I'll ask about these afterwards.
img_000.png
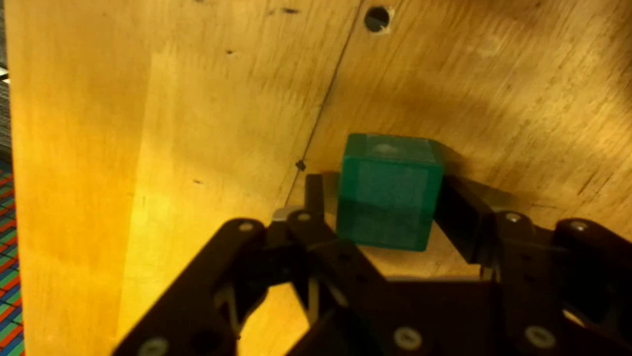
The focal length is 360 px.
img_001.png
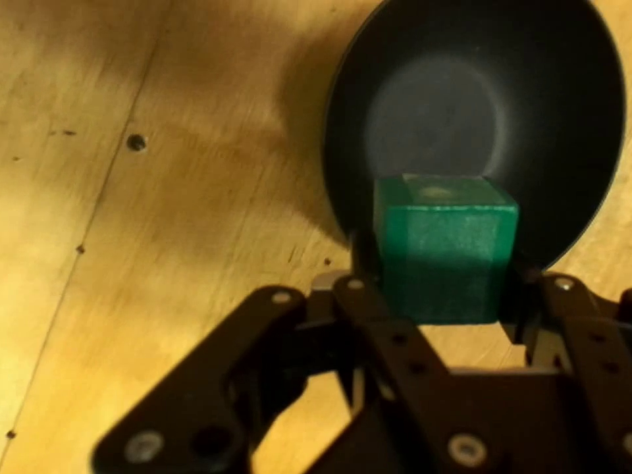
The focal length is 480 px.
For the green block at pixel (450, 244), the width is 4.0 cm.
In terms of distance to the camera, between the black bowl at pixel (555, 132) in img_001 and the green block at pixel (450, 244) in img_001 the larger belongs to the black bowl.
